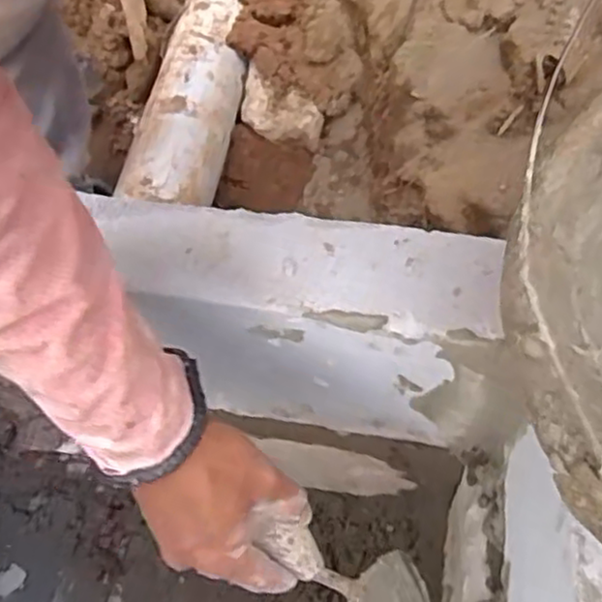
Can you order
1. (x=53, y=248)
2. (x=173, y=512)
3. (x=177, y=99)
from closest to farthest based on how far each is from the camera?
(x=53, y=248) < (x=173, y=512) < (x=177, y=99)

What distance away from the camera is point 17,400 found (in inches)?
25.83

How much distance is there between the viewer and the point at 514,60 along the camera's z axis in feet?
2.371

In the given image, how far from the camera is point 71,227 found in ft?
1.023

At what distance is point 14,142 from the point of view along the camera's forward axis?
0.938 ft

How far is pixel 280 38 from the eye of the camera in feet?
3.009

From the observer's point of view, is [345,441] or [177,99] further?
[177,99]

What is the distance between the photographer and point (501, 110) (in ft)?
2.390

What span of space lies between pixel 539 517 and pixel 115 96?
29.32 inches

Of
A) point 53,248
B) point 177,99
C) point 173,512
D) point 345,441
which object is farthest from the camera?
point 177,99

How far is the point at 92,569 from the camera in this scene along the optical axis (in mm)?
802

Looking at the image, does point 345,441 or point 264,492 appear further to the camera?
point 345,441

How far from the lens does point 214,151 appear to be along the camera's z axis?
85.7 centimetres

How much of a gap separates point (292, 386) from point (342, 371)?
56mm

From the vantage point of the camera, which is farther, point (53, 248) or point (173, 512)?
point (173, 512)

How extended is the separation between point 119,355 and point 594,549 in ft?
0.834

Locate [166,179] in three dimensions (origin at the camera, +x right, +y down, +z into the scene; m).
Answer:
(-0.154, -0.142, 0.799)

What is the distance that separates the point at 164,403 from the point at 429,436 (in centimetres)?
29.0

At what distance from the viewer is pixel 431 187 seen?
2.553 ft

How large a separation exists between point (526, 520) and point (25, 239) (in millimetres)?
347

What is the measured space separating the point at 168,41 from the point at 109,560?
0.659m

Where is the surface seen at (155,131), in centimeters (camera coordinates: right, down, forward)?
(-17.6, -20.7, 83.3)

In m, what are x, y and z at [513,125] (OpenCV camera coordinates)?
(0.216, -0.182, 0.714)
